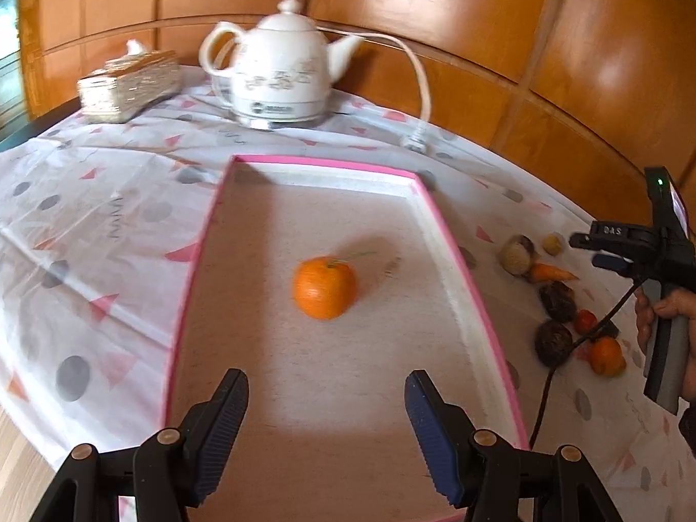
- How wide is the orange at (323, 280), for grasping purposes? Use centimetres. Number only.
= 3.7
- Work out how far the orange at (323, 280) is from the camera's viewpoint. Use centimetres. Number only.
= 17.3
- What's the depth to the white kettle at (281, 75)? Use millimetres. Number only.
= 317
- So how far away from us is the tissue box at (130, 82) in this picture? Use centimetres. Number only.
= 33.5
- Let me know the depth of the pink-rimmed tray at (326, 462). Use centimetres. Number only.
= 13.9
